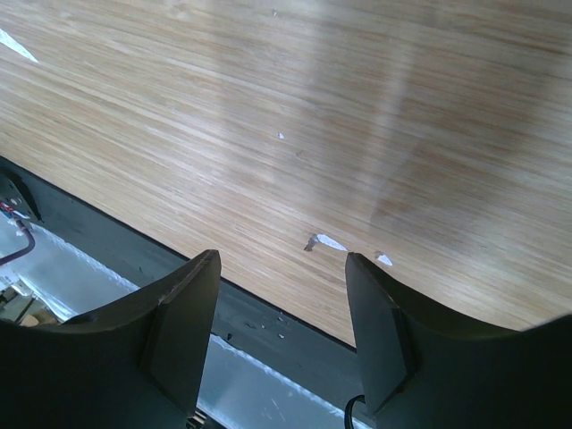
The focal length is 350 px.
Q1. How much deeper does point (187,164) sit in the image than point (301,122)?
A1. 5.8 cm.

Q2. How much distance separates the camera from point (110,43)?
A2. 17.0 cm.

Q3. Is it more than 40 cm from the camera to point (338,319)?
A3. No.

